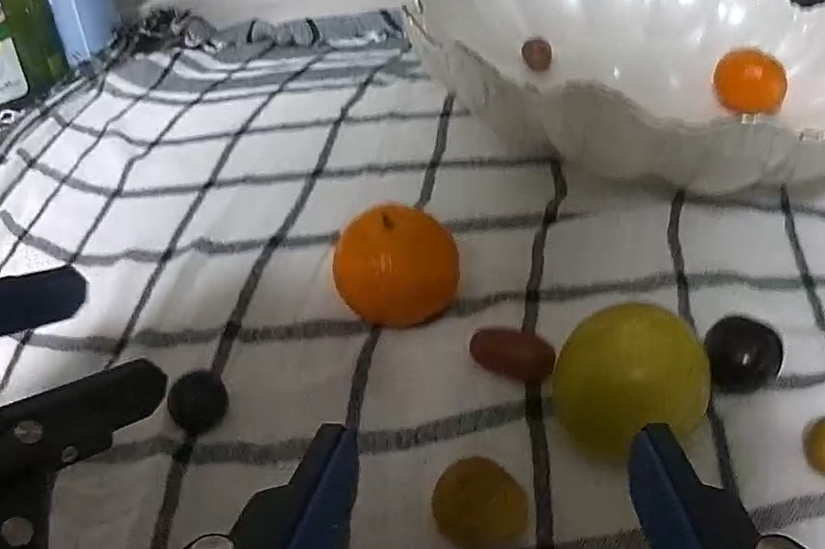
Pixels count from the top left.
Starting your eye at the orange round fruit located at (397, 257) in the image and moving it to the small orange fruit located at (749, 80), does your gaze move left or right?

right

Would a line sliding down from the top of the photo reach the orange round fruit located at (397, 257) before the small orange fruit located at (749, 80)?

no

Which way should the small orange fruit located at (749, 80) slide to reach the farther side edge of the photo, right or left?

left

